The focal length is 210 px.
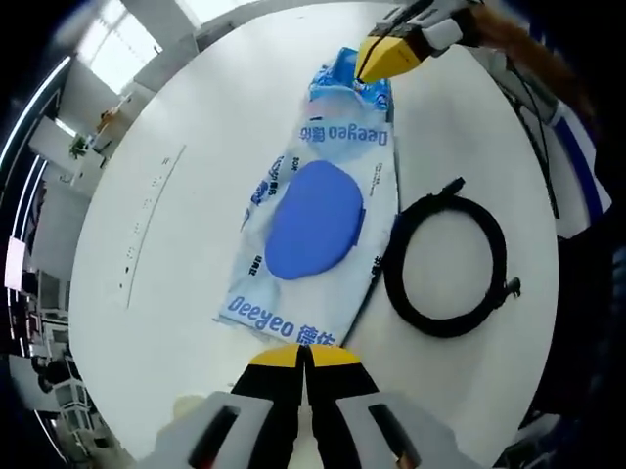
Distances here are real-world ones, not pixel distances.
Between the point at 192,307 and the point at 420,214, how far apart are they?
242 millimetres

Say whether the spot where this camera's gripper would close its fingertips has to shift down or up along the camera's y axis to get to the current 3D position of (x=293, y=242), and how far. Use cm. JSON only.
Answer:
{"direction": "up", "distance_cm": 5.5}

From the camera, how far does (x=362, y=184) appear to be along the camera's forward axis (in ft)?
0.550

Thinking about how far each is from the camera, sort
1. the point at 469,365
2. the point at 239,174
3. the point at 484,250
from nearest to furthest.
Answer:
the point at 469,365
the point at 484,250
the point at 239,174

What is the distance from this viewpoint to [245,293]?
166 mm

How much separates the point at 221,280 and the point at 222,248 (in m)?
0.033

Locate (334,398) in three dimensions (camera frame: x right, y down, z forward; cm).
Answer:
(0.9, 5.4, 6.0)

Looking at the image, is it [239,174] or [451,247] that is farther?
[239,174]

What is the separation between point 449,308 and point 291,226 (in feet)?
0.494

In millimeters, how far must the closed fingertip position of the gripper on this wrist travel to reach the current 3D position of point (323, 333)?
25

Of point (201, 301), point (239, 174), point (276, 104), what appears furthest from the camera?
point (276, 104)

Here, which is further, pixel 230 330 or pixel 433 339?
pixel 230 330

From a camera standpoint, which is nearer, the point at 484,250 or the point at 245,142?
the point at 484,250

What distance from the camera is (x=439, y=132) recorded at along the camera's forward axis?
17.7 cm

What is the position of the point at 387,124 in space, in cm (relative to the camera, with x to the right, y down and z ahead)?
(7.4, -11.8, 16.1)

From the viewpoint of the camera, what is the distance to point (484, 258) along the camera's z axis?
13.8cm

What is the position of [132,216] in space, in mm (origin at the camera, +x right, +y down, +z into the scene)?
(-325, -59, 273)

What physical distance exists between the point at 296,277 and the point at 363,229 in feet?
0.211

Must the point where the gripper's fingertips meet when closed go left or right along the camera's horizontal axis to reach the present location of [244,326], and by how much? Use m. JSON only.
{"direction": "left", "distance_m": 0.051}

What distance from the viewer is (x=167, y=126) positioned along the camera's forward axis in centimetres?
33.4

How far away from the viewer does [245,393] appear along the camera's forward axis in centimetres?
6.1

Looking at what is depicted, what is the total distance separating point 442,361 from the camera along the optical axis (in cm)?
12.7

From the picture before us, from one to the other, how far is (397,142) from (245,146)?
182mm

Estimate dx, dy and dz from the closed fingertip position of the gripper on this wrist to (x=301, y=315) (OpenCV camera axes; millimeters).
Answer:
(-4, 0, 28)

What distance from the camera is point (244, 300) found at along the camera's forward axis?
6.39 inches

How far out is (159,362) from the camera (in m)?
0.186

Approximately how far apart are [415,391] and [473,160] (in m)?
0.238
